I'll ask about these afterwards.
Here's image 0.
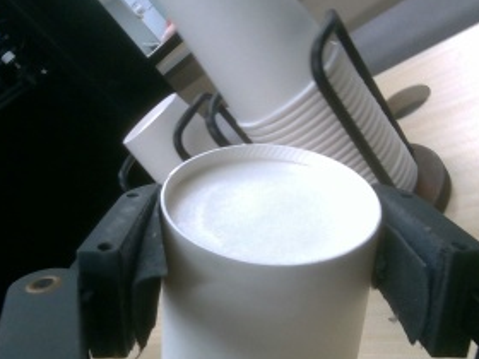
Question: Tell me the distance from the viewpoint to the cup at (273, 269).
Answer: 72 millimetres

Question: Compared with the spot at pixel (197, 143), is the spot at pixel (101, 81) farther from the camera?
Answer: yes

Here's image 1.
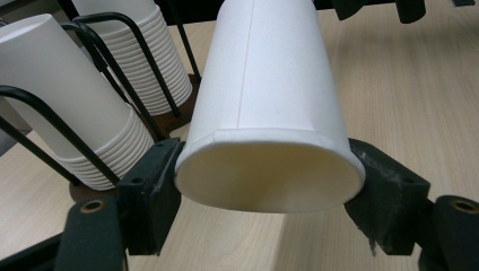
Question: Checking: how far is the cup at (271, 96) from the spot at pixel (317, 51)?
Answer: 32 millimetres

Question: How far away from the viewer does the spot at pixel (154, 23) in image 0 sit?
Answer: 4661 millimetres

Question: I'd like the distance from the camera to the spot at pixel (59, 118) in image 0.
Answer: 1446 millimetres

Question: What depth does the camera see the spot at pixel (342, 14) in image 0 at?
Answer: 1509 millimetres

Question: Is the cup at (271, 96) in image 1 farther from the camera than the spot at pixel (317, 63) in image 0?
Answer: no

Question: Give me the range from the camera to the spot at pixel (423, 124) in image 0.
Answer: 299 millimetres

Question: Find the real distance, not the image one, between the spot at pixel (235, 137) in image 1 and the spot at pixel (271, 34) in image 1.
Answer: 41 millimetres

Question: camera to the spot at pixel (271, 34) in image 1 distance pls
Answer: 79 millimetres

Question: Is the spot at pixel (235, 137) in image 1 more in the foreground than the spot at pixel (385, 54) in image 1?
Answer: yes

